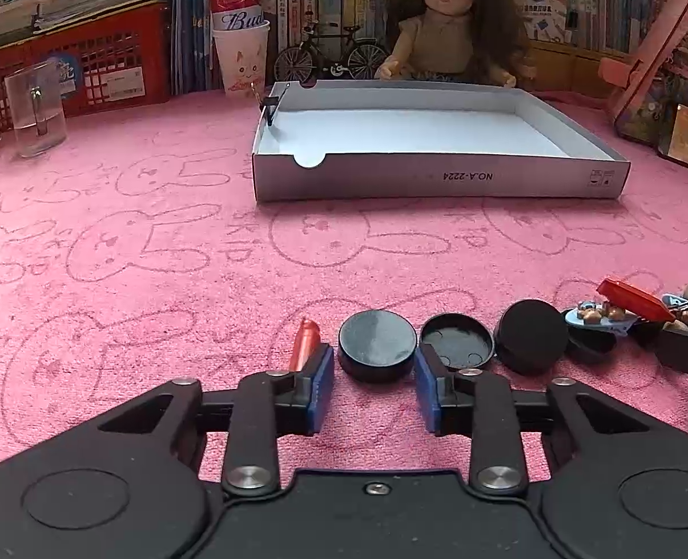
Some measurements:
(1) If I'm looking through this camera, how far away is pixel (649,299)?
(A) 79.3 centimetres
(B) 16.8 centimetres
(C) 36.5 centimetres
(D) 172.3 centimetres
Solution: B
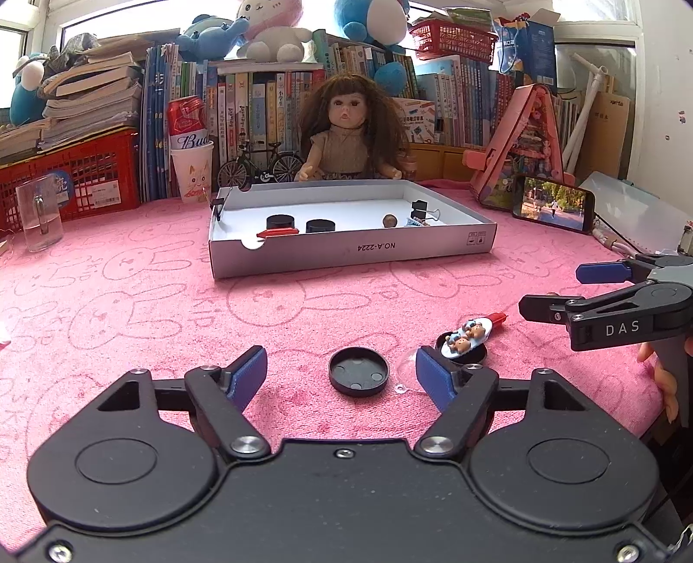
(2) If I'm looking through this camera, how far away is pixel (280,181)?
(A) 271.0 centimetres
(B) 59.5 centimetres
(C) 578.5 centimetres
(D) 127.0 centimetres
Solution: B
